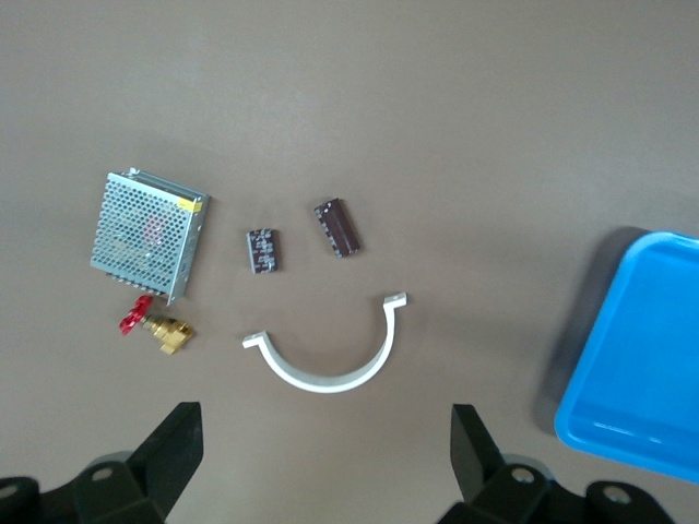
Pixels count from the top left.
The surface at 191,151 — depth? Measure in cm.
47.3 cm
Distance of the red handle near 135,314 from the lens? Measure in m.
0.484 m
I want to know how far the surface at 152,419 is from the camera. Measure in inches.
21.9 in
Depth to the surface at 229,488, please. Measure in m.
0.571 m
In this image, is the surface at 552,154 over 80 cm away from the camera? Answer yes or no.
no
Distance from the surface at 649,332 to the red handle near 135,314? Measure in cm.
58.8 cm
